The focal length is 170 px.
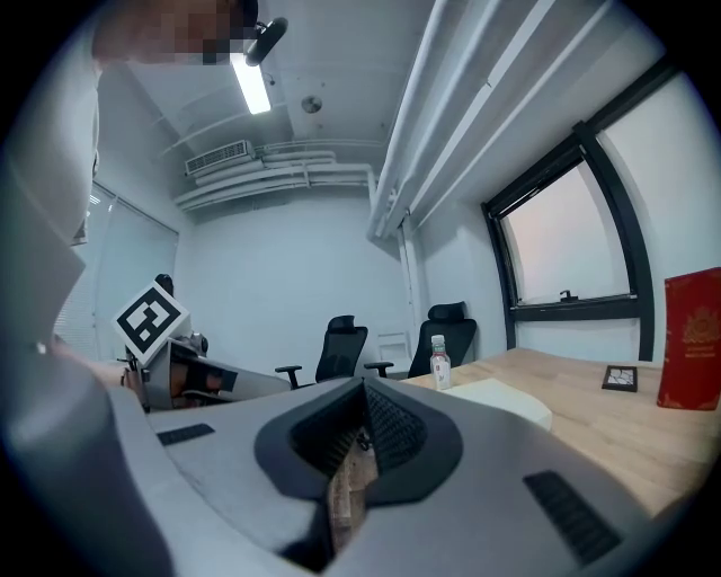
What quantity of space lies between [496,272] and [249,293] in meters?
2.74

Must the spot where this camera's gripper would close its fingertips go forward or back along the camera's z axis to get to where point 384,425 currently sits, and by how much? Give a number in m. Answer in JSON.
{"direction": "back", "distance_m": 0.039}

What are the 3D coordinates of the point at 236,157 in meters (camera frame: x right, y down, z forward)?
(-1.516, -1.599, 1.429)

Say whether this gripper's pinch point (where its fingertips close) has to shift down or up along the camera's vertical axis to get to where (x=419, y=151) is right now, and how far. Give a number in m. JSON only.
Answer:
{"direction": "up", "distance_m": 0.986}

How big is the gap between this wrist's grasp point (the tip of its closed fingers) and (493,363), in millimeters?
876

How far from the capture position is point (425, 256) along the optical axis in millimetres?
1854

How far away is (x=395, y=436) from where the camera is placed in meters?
0.06

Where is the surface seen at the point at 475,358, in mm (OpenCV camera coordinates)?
(832, 501, 1071)

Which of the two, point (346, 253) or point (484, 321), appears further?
point (346, 253)

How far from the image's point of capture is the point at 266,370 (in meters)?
1.96

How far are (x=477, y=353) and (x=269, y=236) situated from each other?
273.3cm

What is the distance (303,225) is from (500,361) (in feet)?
8.27

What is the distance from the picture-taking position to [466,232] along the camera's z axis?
3.678 ft

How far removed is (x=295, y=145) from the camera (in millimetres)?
1733

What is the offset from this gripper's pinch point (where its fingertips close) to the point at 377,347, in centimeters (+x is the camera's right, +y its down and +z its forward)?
(19.5, 66.6, 198.2)

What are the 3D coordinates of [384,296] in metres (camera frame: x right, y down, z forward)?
(0.280, 0.078, 2.184)

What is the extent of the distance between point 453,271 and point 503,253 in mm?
428

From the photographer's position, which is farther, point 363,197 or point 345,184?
point 363,197

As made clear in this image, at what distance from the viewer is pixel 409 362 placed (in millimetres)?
1827

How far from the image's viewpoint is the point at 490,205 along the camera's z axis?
109.1cm

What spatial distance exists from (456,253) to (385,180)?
0.81 m

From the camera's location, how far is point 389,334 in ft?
6.88

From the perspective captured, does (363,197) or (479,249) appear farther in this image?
(363,197)

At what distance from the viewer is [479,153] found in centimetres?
81.2

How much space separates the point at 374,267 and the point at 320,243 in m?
0.80

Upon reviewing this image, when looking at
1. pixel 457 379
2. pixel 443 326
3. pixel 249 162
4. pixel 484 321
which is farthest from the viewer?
pixel 249 162

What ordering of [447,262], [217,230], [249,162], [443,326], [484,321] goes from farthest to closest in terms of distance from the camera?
[217,230]
[249,162]
[447,262]
[443,326]
[484,321]
